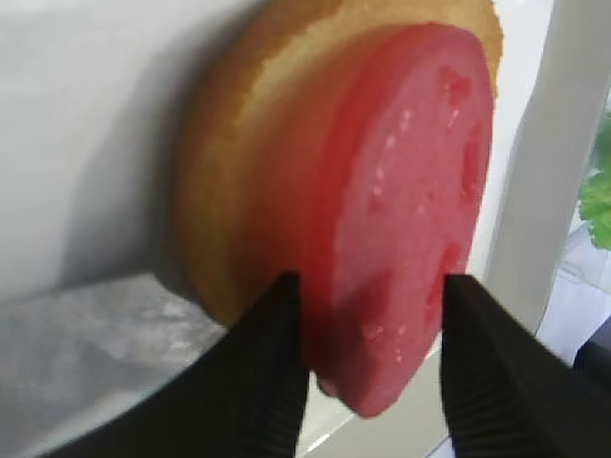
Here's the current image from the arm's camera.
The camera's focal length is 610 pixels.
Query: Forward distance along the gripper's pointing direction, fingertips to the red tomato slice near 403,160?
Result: 0.006 m
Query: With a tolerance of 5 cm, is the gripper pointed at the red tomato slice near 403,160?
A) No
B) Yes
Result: B
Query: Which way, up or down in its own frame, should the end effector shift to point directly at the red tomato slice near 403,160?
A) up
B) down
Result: A
